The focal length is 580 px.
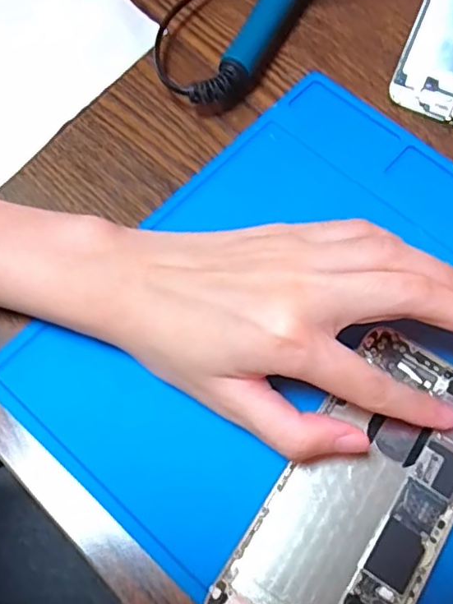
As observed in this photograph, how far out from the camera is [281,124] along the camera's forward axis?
11.77 inches

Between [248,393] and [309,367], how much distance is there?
0.092ft

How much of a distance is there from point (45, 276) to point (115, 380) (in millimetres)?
57

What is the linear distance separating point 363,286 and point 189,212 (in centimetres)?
11.5

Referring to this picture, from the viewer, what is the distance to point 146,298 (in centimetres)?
22.6

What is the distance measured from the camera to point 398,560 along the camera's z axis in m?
0.22

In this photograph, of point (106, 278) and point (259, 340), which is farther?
point (106, 278)

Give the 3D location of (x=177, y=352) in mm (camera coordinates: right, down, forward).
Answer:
(-18, 19, 221)

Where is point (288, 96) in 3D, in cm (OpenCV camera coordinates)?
(3.4, -11.1, 30.6)

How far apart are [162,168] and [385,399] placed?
0.16m

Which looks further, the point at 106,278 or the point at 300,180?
the point at 300,180

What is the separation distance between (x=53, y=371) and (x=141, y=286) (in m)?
0.06

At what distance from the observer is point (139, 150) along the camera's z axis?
29.9cm

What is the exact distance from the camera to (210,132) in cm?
30.3

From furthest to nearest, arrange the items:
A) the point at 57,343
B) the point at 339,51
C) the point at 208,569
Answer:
the point at 339,51 > the point at 57,343 > the point at 208,569

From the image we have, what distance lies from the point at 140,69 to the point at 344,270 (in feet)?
0.61

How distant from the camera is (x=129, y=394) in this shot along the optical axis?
259 millimetres

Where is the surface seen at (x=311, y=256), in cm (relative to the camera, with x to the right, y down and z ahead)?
(3.2, -1.7, 21.3)

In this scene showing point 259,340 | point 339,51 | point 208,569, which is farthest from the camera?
point 339,51

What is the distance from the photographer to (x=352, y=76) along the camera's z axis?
313mm

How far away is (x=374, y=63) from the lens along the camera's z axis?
31.3cm

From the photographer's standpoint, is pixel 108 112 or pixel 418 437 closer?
pixel 418 437

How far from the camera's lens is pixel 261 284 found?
0.685ft
